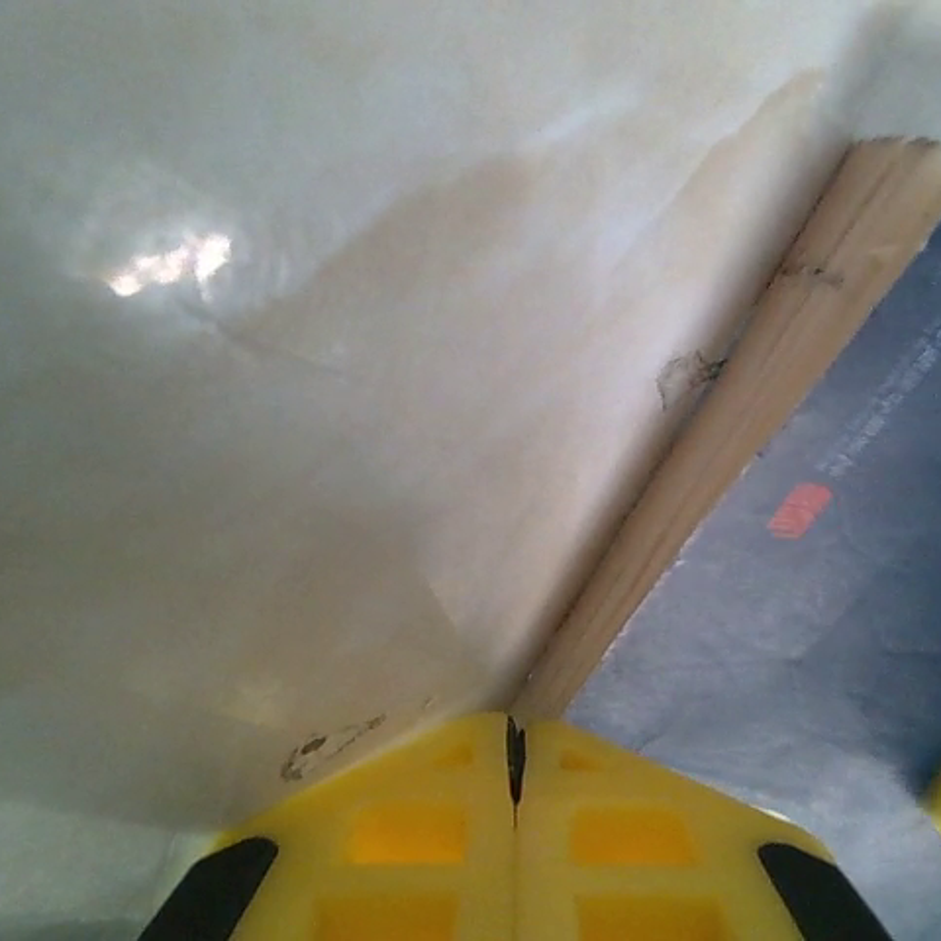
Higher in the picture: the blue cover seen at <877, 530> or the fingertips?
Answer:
In the picture, the blue cover seen at <877, 530> appears higher than the fingertips.
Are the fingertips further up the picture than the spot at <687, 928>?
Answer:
Yes.
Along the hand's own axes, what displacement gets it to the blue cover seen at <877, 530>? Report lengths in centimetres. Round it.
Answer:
Move 4 centimetres to the right, 3 centimetres up and 1 centimetre forward.
